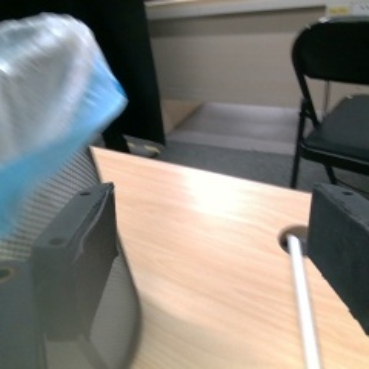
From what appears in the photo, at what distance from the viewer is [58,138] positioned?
6.19 inches

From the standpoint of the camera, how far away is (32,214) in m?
0.176

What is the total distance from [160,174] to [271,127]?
1605 millimetres

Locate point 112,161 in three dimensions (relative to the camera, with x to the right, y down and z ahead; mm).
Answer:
(-131, -41, 611)

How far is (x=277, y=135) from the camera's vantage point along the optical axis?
1927 millimetres

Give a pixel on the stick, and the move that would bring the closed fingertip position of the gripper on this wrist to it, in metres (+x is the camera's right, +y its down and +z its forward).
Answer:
[306,306], offset (0.106, 0.108, 0.201)

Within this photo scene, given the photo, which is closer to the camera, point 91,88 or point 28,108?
point 28,108

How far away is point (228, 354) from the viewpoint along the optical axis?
0.966 ft

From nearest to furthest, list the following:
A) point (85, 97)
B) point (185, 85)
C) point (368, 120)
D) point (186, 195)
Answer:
point (85, 97) < point (186, 195) < point (368, 120) < point (185, 85)

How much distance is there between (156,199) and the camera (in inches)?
19.64

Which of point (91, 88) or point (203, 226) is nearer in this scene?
point (91, 88)

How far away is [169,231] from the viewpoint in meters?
0.436

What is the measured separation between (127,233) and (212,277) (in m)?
0.142

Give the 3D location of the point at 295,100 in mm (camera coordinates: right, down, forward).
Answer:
(526, -395, 1575)

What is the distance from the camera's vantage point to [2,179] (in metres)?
0.128

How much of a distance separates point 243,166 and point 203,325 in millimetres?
1461

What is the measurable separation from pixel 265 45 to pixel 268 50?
0.025 metres

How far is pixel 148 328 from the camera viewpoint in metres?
0.329
